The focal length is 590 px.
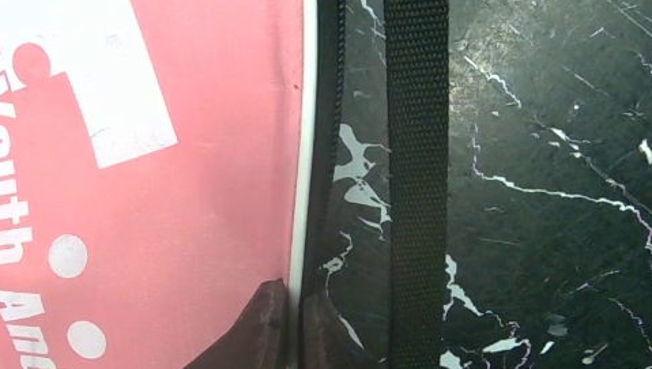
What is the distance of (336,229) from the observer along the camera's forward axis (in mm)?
203

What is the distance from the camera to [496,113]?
19.2cm

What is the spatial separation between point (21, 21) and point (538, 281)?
183mm

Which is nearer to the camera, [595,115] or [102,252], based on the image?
[102,252]

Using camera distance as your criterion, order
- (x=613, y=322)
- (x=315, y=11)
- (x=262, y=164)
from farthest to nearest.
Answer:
(x=613, y=322) > (x=262, y=164) > (x=315, y=11)

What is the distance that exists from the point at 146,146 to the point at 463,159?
0.329 feet

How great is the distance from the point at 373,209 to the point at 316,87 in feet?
0.242

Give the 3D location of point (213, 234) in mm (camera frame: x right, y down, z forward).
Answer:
(-33, 15, 170)

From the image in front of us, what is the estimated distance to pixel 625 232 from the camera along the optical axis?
0.205m

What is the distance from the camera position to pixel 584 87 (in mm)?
190

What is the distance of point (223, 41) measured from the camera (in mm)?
158

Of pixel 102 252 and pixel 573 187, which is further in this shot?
pixel 573 187

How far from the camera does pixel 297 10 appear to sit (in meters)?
0.153

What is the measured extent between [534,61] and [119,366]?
161 mm

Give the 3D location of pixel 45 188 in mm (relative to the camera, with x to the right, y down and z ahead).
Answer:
(-82, 1, 169)

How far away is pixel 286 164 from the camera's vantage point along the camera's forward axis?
0.164 metres

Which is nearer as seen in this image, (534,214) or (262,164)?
(262,164)

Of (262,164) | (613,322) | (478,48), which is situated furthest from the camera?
(613,322)

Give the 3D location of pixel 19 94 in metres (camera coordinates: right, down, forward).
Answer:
(-0.086, -0.025, 0.163)

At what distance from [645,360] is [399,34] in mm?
152

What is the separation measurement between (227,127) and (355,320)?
0.299 ft

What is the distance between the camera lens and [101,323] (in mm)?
178

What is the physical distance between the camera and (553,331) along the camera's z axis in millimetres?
216
